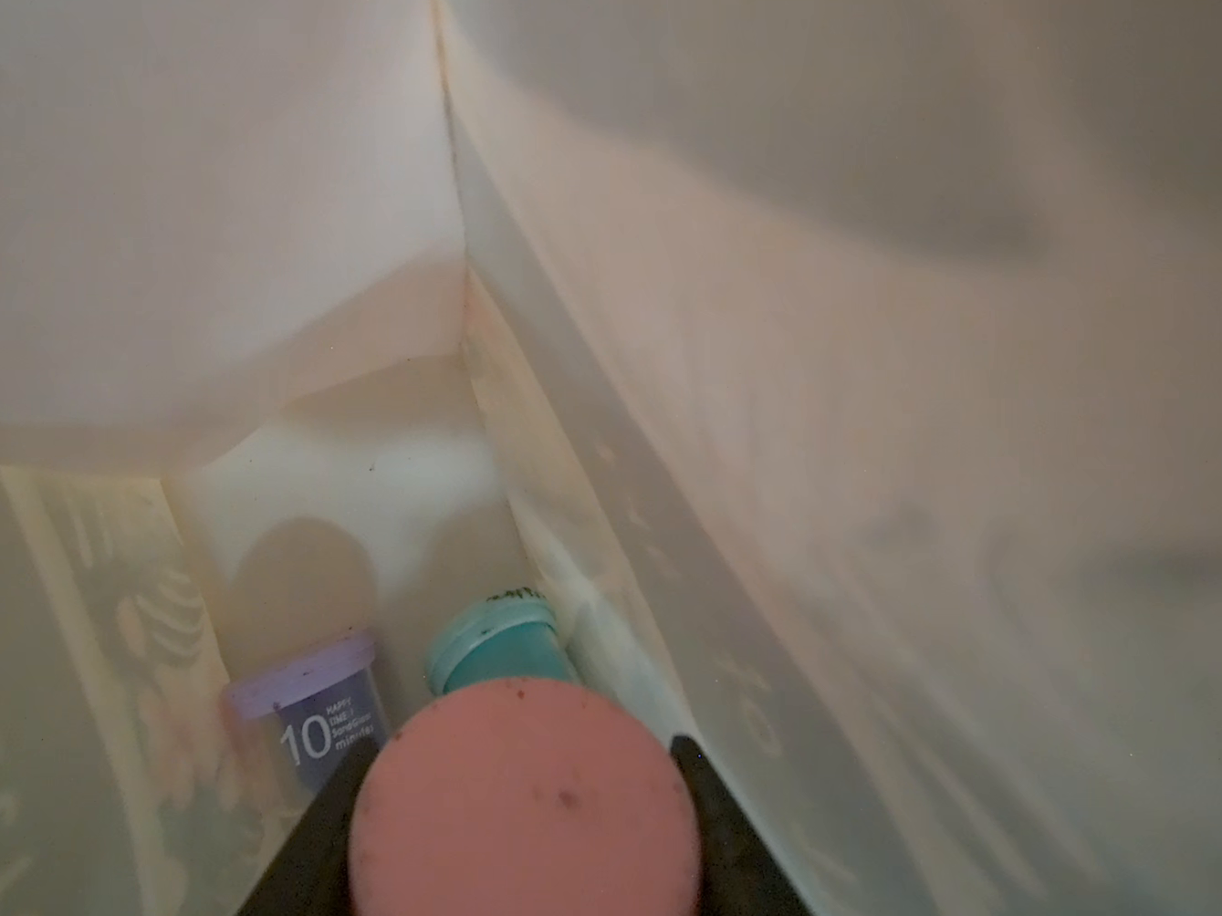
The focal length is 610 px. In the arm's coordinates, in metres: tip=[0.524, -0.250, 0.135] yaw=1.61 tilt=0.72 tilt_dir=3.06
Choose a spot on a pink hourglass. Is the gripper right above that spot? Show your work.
Pink hourglass: at (525, 830)
Where the gripper would land: (530, 758)
Error right in the image ≈ -0.003 m
Error up in the image ≈ -0.001 m
Image right, in the arm's axes = (cos(yaw), sin(yaw)) = (cos(1.61), sin(1.61)) = (-0.039, 0.999)
Image up, in the arm's axes = (-sin(yaw), cos(yaw)) = (-0.999, -0.039)
Move = error right × image right + error up × image up = -0.003 × (-0.039, 0.999) + (-0.001) × (-0.999, -0.039) = (0.001, -0.003) m
Target = tip + move = (0.524, -0.250) + (0.001, -0.003) = (0.525, -0.253) m
Length of the move = √(0.001² + (-0.003)²) = 0.003 m
Lined up (within 0.02 m)? 0.003 < 0.02, so yes
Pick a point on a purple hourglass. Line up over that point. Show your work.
Purple hourglass: at (319, 712)
Where the gripper would land: (530, 758)
Error right in the image ≈ -0.051 m
Error up in the image ≈ -0.009 m (measured parallel to the ground, though from here the point appears above the landing spot)
Image right, in the arm's axes = (cos(yaw), sin(yaw)) = (cos(1.61), sin(1.61)) = (-0.039, 0.999)
Image up, in the arm's axes = (-sin(yaw), cos(yaw)) = (-0.999, -0.039)
Move = error right × image right + error up × image up = -0.051 × (-0.039, 0.999) + (-0.009) × (-0.999, -0.039) = (0.011, -0.051) m
Target = tip + move = (0.524, -0.250) + (0.011, -0.051) = (0.535, -0.301) m
Length of the move = √(0.011² + (-0.051)²) = 0.052 m
Lined up already (within 0.02 m)? 0.052 ≥ 0.02, so no
